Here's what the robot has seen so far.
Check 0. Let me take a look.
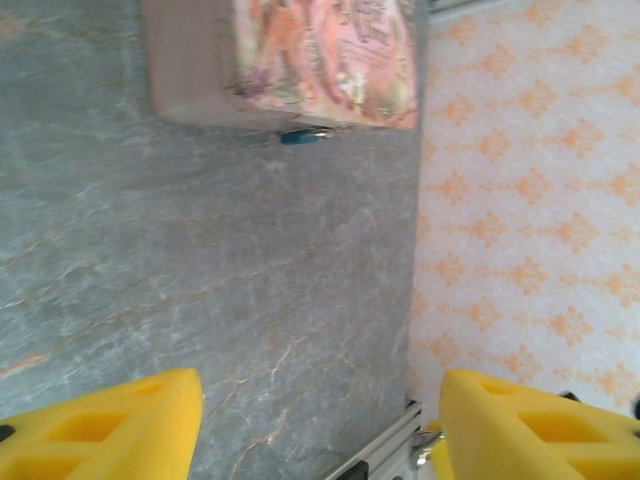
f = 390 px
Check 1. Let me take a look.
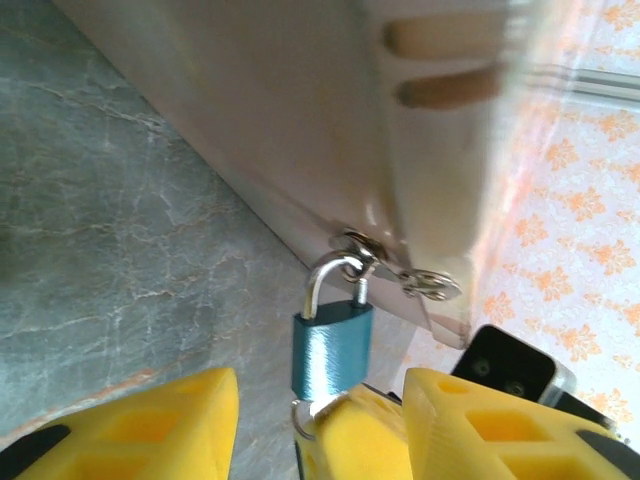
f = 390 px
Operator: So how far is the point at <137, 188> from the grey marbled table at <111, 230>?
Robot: Somewhere around 1.3 cm.
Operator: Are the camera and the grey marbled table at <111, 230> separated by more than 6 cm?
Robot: Yep
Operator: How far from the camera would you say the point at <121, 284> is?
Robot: Looks like 11.3 cm.
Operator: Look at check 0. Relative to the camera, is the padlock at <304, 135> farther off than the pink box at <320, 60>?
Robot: Yep
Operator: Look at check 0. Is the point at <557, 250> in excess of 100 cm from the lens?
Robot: Nope
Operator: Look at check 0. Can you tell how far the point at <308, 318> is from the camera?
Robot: Roughly 41.1 cm.
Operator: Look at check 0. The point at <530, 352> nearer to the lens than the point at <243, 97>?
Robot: Nope
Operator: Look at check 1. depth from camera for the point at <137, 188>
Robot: The camera is 10.6 cm from the point at <137, 188>.
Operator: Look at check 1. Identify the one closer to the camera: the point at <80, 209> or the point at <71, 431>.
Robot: The point at <71, 431> is closer.
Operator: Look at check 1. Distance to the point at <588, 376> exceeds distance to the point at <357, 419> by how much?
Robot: My estimate is 46.3 cm.
